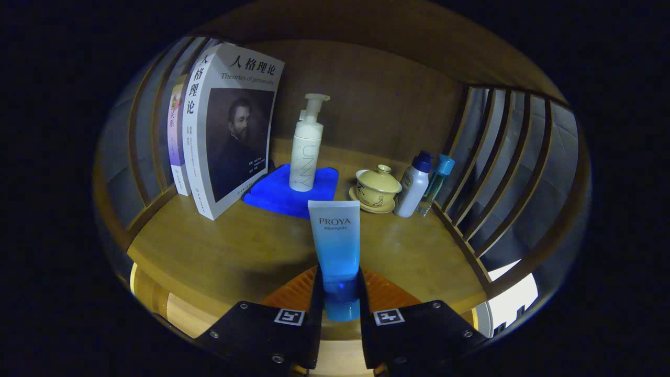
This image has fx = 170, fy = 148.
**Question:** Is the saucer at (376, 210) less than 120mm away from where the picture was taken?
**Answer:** no

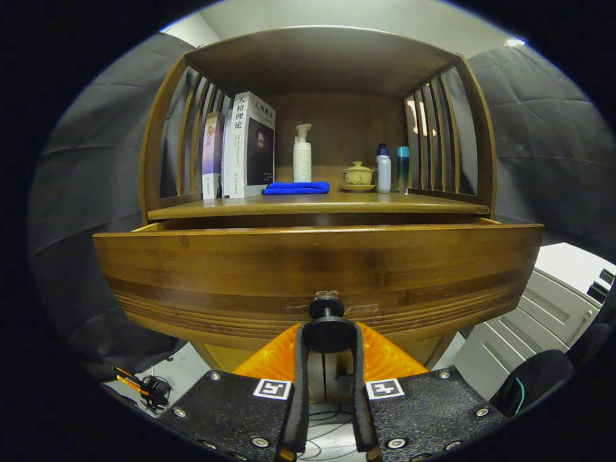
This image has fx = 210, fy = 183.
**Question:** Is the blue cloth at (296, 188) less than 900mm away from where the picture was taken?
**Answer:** yes

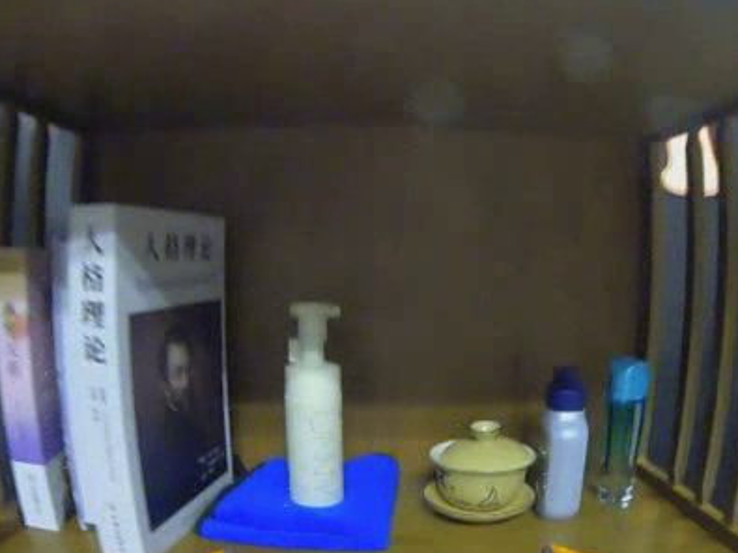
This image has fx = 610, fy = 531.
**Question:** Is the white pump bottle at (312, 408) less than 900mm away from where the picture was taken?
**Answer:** yes

